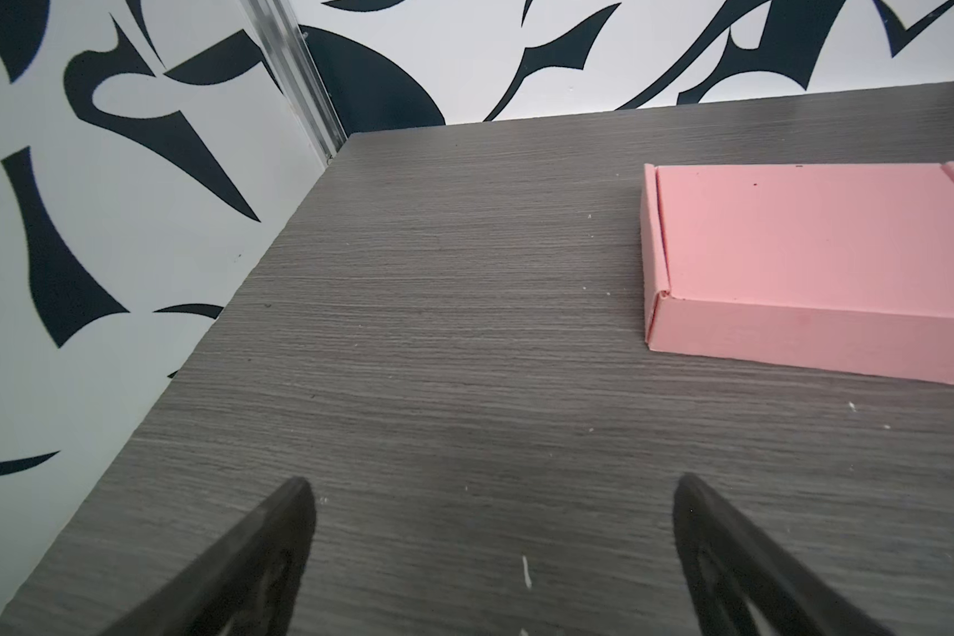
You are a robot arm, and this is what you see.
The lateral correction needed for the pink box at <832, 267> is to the right.
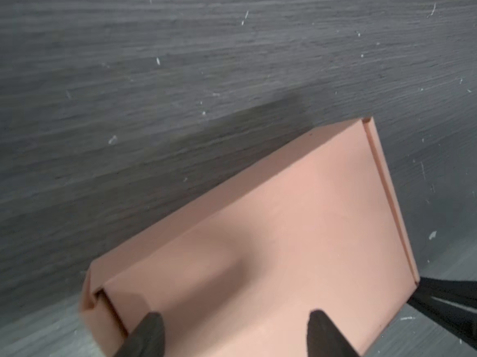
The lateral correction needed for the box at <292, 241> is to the right.
